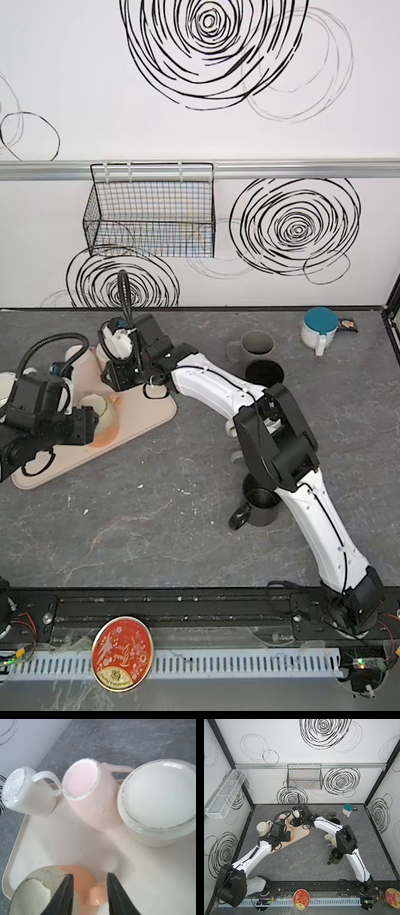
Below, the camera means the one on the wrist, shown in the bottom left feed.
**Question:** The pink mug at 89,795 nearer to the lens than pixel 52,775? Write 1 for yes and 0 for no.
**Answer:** 1

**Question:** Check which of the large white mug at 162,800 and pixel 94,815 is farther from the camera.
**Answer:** pixel 94,815

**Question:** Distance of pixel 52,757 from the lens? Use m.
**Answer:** about 0.346 metres

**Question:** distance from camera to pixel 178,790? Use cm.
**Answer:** about 10.6 centimetres

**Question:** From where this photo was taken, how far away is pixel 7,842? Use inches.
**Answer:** about 12.1 inches

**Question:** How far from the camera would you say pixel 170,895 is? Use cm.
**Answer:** about 15.0 centimetres

